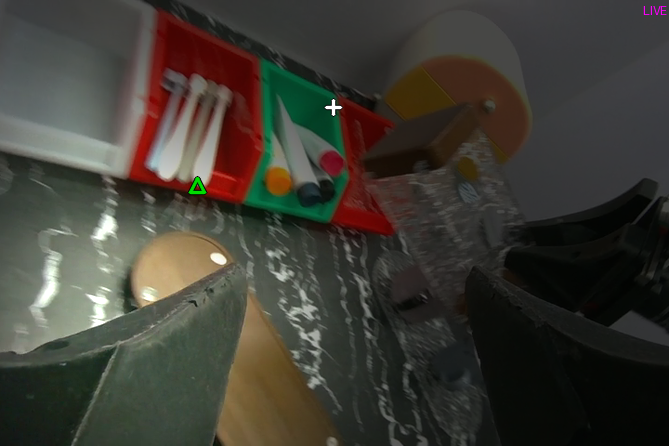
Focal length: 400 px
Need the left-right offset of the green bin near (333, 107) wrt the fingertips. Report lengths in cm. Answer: Roughly 3.6 cm to the left for the green bin near (333, 107).
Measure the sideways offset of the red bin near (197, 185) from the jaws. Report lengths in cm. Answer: I'd say 16.0 cm to the left.
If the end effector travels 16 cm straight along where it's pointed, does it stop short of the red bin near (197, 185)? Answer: Yes.
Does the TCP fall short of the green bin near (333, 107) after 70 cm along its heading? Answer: No.
